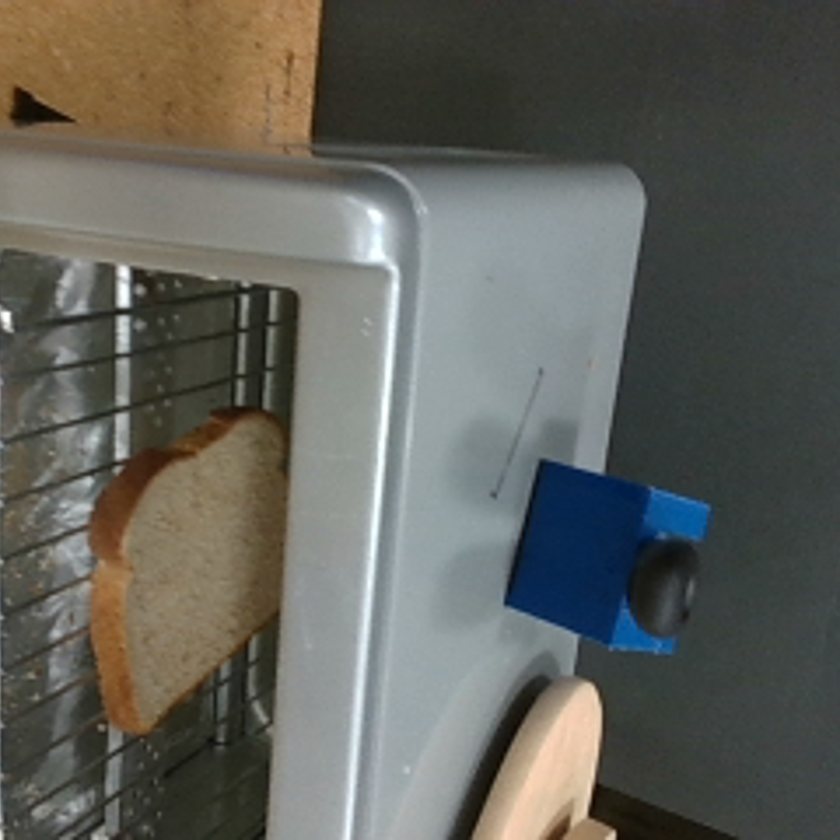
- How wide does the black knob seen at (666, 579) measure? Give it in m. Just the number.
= 0.016
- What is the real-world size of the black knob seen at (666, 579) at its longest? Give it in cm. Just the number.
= 2.3
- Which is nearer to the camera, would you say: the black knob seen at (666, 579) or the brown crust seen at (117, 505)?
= black knob
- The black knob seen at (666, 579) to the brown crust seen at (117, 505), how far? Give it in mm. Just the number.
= 169
